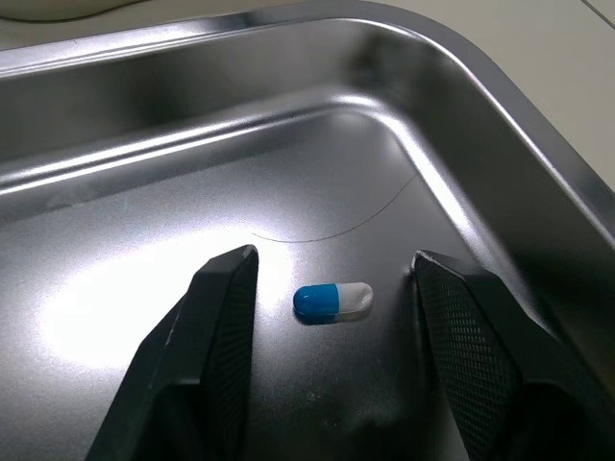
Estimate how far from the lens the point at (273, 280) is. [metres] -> 0.102m from the camera.
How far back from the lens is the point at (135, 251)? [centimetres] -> That's 10.3cm.
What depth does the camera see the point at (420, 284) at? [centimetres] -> Depth: 10.2cm.
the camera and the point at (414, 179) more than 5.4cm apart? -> Yes
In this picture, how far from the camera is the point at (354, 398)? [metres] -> 0.089m, roughly.
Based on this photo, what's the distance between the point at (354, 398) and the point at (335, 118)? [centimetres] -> Somewhere around 9.0cm.
